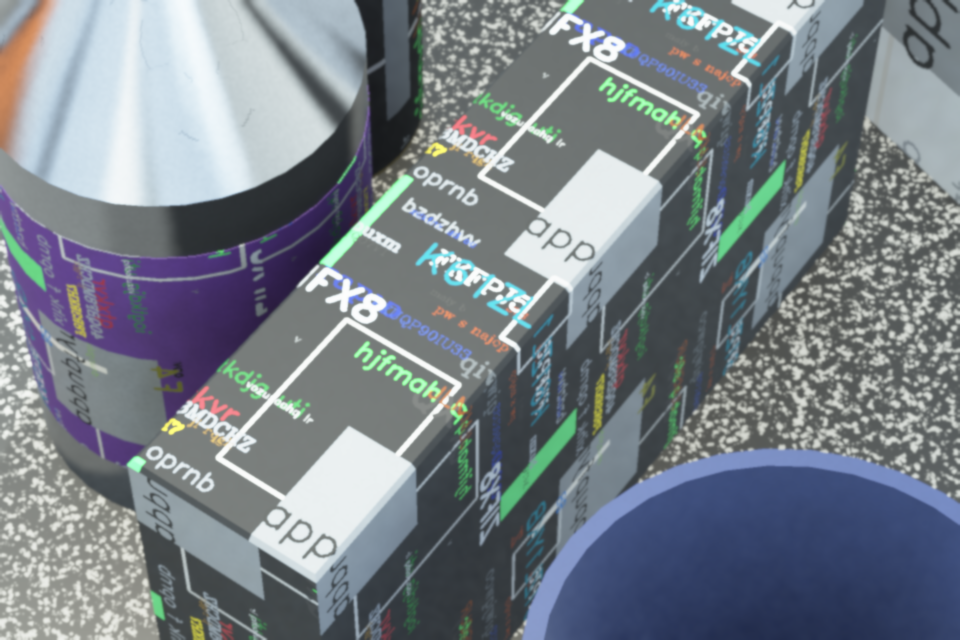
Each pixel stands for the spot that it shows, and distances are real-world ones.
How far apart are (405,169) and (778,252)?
0.086 m

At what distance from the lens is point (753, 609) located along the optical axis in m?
0.416

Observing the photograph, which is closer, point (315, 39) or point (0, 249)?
point (315, 39)

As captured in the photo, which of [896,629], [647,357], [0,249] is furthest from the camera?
[0,249]

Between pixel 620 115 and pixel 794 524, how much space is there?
0.080m

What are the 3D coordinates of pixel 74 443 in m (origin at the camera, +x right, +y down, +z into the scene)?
(-0.076, 0.023, 0.494)

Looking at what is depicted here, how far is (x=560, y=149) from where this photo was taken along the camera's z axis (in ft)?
1.431

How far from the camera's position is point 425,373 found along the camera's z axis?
1.340ft

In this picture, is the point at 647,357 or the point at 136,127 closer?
the point at 136,127

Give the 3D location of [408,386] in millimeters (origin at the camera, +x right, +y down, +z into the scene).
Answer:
(-11, 10, 407)

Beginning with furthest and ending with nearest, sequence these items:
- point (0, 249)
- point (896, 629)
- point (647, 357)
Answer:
point (0, 249)
point (647, 357)
point (896, 629)

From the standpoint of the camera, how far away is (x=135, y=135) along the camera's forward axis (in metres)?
0.421

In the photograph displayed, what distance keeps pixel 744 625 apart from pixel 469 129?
0.307 feet

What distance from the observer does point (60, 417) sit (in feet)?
1.610

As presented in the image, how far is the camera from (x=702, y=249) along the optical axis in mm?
467

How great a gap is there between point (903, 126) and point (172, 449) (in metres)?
0.210

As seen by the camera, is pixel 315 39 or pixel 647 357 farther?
pixel 647 357

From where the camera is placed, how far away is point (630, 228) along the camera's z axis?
0.429m

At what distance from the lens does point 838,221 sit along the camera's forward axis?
536 mm

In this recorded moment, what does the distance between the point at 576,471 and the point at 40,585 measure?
10.4 centimetres

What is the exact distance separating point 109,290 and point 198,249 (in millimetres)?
20

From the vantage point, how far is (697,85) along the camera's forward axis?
1.460ft

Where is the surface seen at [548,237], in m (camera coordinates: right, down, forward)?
(0.011, -0.013, 0.425)
